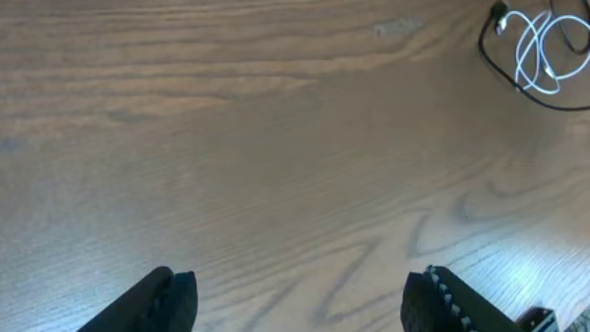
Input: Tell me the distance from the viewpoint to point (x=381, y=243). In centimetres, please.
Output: 50.3
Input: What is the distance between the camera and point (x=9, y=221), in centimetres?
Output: 31.9
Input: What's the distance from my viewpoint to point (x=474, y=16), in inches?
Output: 24.4
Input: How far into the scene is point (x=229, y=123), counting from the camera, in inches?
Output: 16.2
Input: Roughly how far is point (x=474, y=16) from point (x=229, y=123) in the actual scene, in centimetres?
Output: 41.4
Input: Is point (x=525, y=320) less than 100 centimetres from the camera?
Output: yes
